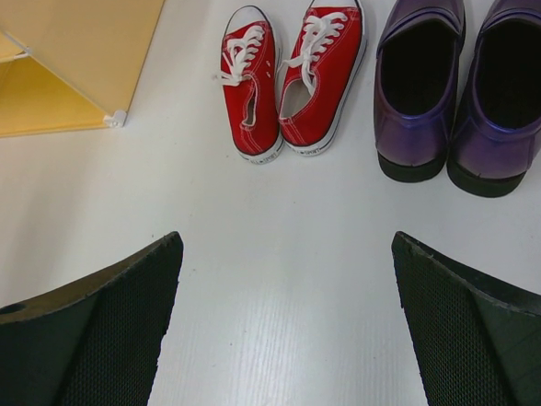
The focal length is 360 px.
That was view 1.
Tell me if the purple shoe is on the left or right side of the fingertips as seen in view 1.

right

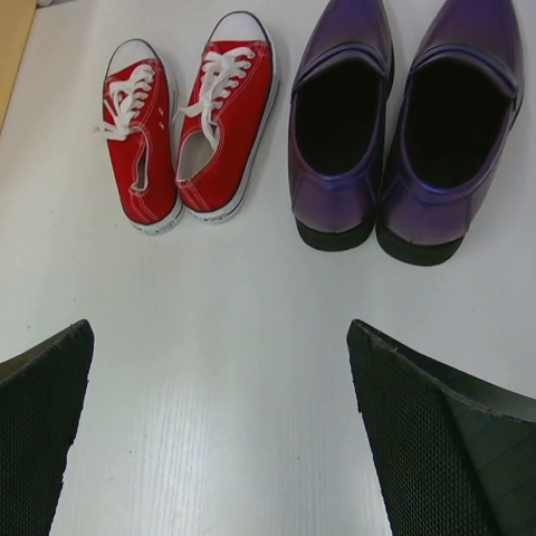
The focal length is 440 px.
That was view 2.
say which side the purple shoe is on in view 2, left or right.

right

